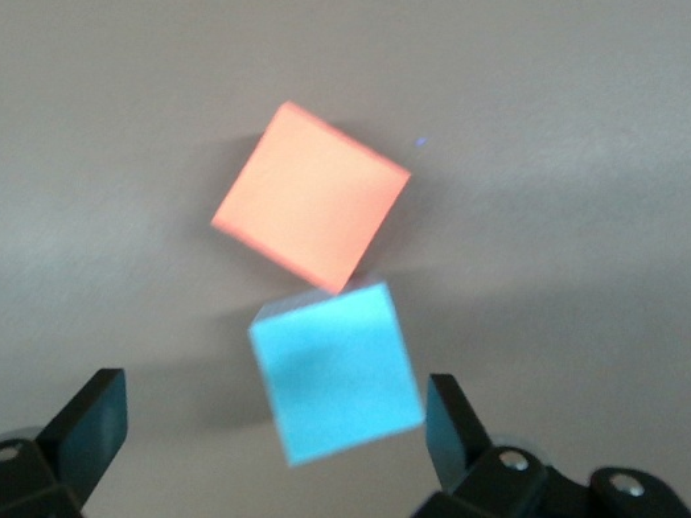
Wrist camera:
> Along the gripper's pointing direction, how far is the fingertip plane from the small light blue cube?
About 5.3 centimetres
> Should the end effector go left or right so it's aligned with the small light blue cube?
Right
